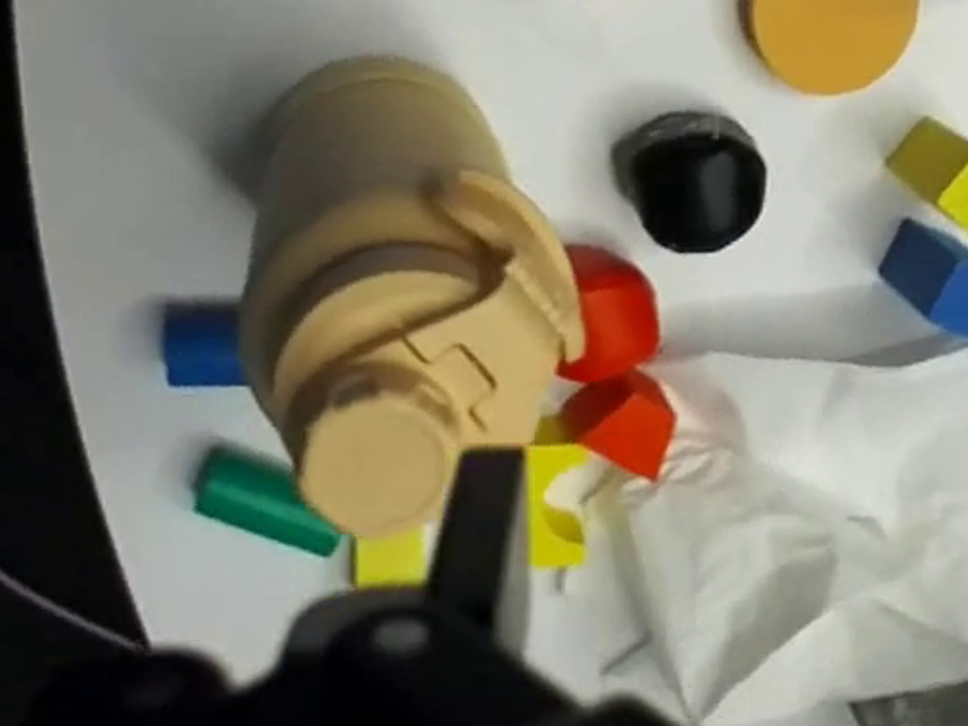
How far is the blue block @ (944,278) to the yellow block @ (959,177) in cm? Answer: about 4.4 cm
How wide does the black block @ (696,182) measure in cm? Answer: about 5.4 cm
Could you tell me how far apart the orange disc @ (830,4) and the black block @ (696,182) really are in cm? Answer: about 9.4 cm
